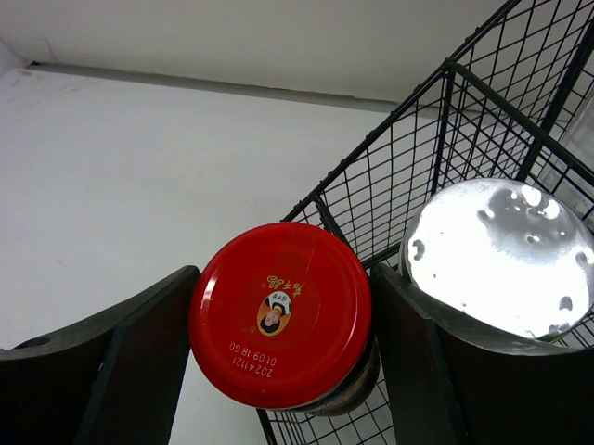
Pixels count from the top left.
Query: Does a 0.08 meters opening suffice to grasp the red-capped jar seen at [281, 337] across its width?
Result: yes
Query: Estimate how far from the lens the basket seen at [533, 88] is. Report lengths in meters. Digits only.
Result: 0.340
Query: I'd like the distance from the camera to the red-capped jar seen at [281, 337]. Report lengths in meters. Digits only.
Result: 0.114
